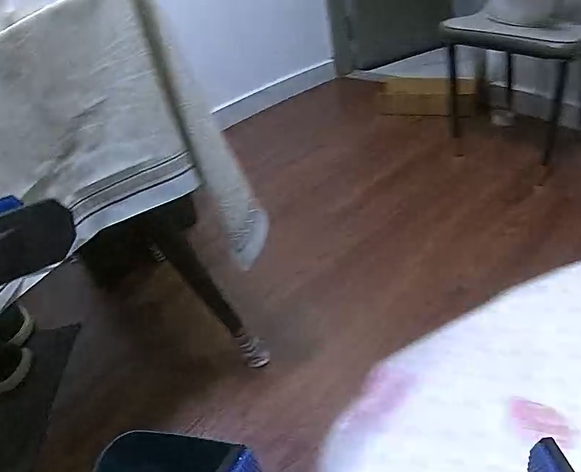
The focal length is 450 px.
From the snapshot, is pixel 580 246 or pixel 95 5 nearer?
pixel 95 5

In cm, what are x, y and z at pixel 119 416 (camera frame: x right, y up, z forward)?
(-38.0, -35.4, 84.9)

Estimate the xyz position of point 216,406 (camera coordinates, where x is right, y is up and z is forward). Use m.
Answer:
(-0.151, -0.316, 0.807)

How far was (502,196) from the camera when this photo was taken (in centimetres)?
112.2

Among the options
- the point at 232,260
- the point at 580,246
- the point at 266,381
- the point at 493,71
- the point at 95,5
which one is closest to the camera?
the point at 95,5

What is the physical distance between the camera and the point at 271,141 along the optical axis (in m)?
1.731

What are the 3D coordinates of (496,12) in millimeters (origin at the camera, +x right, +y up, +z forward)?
(543, 684, 1093)

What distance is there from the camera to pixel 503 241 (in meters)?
0.974

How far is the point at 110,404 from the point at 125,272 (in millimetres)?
434

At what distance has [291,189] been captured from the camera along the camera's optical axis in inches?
54.52

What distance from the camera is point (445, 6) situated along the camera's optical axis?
95.76 inches

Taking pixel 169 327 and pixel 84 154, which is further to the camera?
pixel 169 327

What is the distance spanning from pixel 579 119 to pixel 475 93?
41.8cm

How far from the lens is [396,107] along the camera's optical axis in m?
1.700

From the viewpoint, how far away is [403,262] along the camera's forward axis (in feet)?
3.271

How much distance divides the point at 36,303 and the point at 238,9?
55.28 inches

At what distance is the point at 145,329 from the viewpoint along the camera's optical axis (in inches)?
40.92

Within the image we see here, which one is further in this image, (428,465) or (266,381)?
(266,381)

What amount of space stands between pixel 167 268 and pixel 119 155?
0.753 m

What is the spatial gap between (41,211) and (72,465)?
0.901 meters

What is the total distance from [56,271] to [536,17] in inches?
66.03

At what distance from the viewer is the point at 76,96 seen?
44.8cm

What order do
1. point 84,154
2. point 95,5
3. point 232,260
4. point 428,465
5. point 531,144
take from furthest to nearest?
1. point 531,144
2. point 232,260
3. point 84,154
4. point 95,5
5. point 428,465
